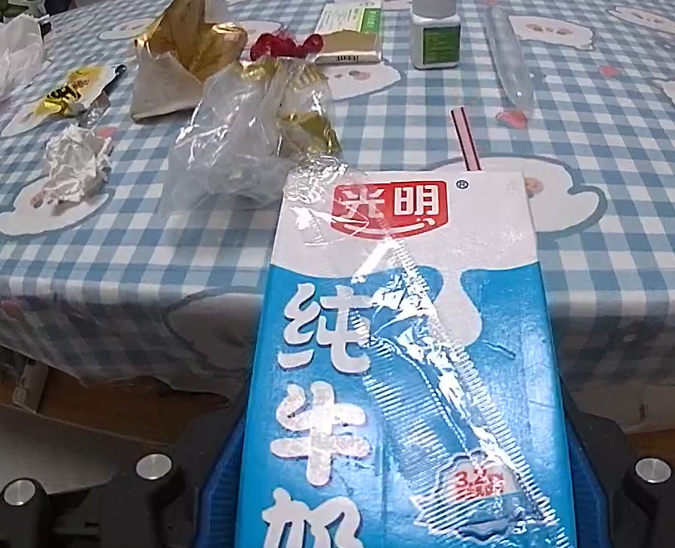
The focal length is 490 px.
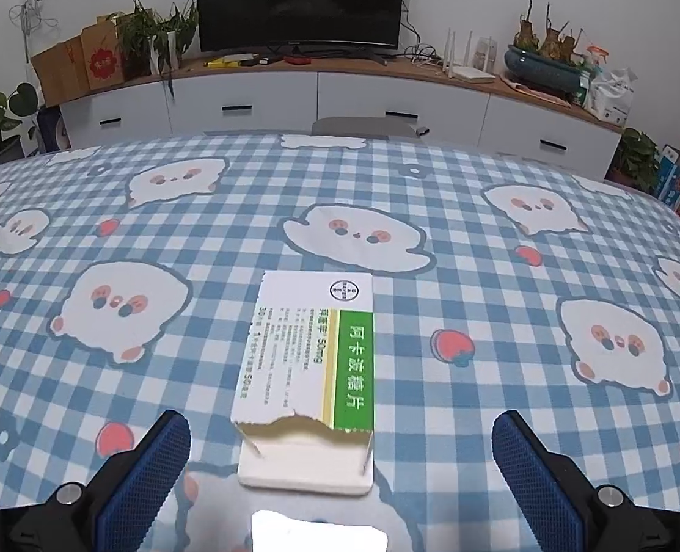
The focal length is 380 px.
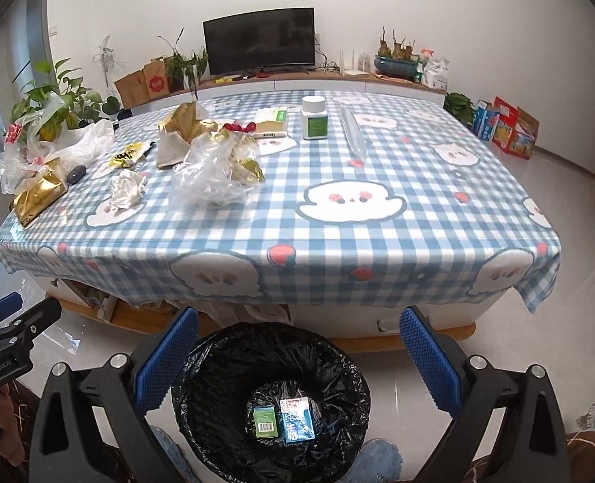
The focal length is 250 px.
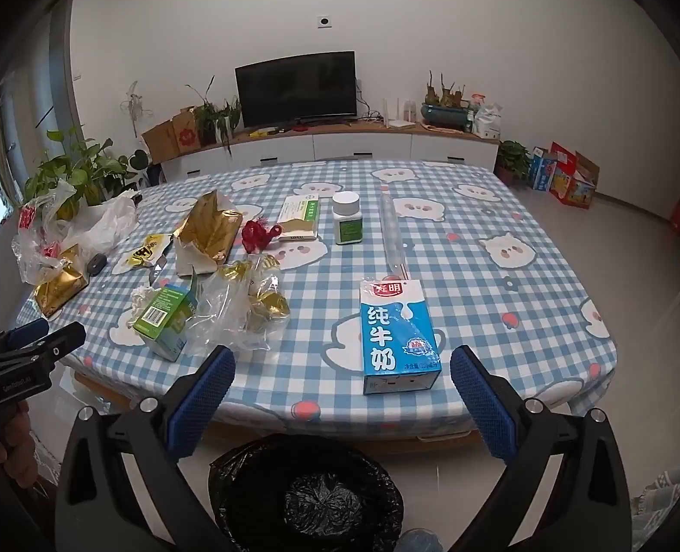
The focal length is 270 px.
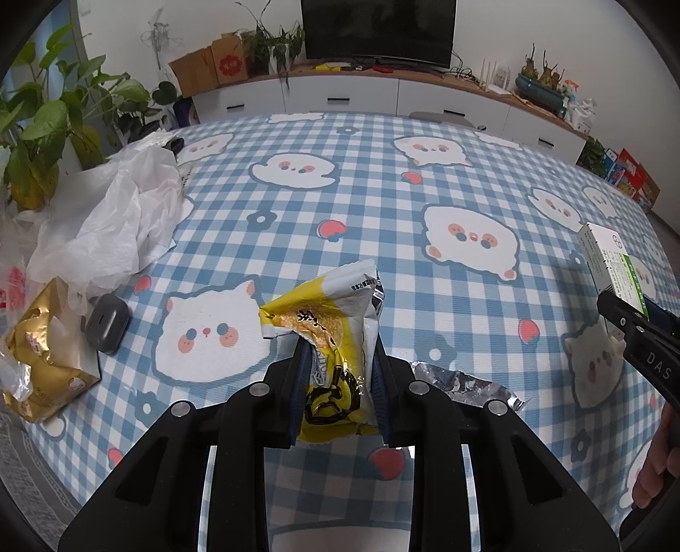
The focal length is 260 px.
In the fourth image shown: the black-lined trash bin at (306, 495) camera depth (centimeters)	46.1
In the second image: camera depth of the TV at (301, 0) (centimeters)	104.2
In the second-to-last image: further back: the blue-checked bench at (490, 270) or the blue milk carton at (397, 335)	blue-checked bench
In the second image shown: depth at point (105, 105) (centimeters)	118.6
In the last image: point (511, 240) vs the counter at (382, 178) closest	point (511, 240)
